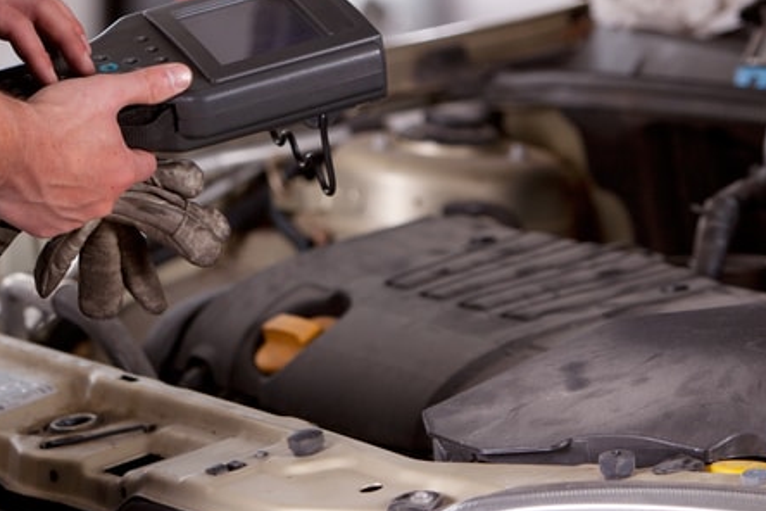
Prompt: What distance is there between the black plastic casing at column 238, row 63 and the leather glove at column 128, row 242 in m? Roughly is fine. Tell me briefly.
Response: Around 0.2 metres, point to point.

